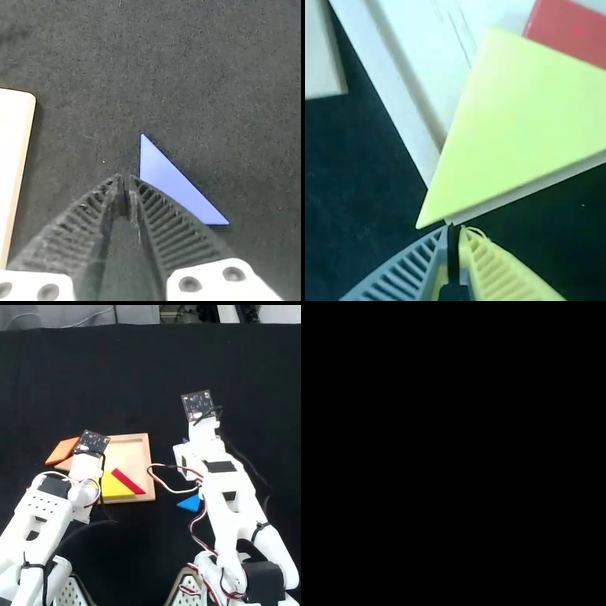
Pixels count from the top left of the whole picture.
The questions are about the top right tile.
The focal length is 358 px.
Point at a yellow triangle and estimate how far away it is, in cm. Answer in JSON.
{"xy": [542, 132], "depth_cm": 11.4}
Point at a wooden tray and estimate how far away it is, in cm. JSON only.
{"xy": [396, 101], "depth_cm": 12.0}
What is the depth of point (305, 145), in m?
0.132
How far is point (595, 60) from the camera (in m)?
0.114
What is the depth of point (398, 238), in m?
0.140
